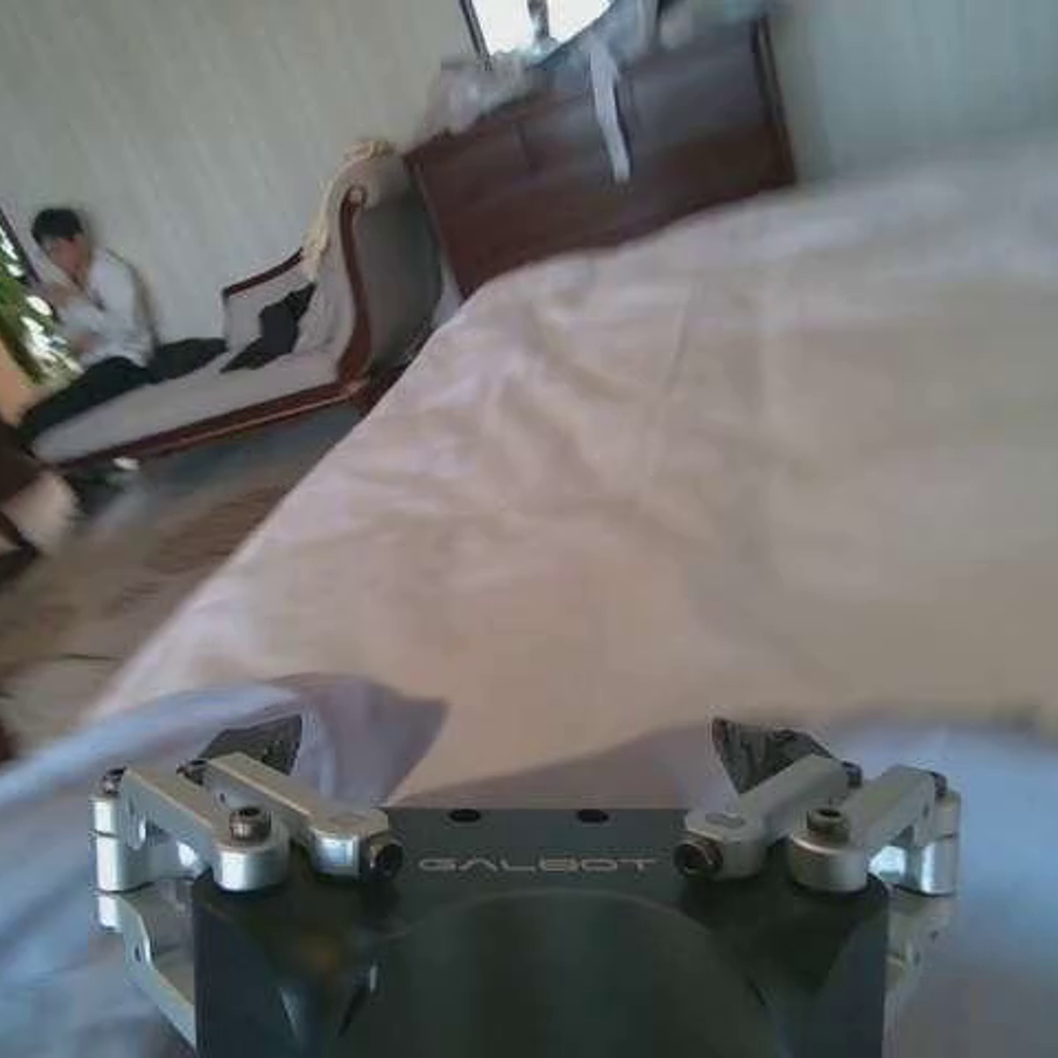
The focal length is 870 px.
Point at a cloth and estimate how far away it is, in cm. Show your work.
Position in the image: (111, 375)
Opposite edges: (18, 427), (137, 365)
Apparent span = sqrt((137 - 18)^2 + (427 - 365)^2) = 134 px
True span ≈ 56.6 cm
Depth = focal length * true span / apparent span = 870 * 56.6 / 134 = 367.5 cm
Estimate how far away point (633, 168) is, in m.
2.69
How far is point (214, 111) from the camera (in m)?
3.48
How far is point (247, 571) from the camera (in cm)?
73.3
